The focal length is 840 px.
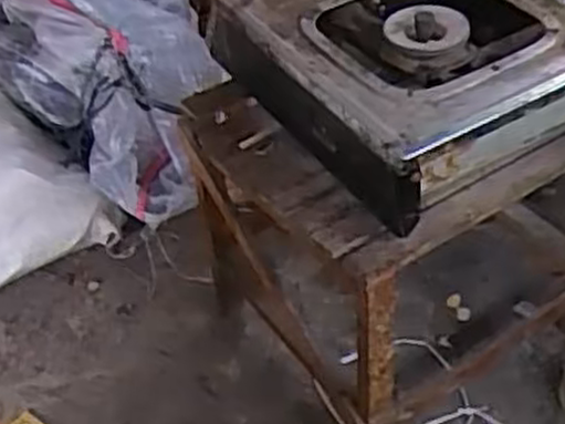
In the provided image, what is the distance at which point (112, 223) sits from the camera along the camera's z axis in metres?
1.235

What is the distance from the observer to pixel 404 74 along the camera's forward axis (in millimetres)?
813

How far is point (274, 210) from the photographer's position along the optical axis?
0.824 meters

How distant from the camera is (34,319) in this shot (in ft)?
3.907

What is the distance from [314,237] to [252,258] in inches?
7.47

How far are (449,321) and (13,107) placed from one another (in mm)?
706

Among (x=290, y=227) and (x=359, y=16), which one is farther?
(x=359, y=16)

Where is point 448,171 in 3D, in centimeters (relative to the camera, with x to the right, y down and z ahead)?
(13.8, -3.4, 70.6)

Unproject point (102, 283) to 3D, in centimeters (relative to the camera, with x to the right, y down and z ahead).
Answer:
(-26.3, 10.5, 122.6)

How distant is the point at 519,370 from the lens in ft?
3.618

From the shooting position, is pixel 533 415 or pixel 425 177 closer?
pixel 425 177

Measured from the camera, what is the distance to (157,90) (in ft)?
4.081

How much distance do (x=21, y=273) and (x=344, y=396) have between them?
1.789ft

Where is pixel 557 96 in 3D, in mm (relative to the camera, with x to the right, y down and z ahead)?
(237, -99, 727)

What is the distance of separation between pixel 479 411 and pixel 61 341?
1.845 ft

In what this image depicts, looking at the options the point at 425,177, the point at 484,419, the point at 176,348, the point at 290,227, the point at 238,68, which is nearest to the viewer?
the point at 425,177

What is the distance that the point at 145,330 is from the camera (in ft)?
3.856

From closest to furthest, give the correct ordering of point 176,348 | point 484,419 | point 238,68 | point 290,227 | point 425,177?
point 425,177 → point 290,227 → point 238,68 → point 484,419 → point 176,348

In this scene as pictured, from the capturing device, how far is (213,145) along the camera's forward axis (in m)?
0.900

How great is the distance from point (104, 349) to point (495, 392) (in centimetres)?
52.0

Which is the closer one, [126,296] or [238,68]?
[238,68]

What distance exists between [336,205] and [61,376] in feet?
1.695

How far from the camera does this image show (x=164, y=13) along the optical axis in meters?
1.255
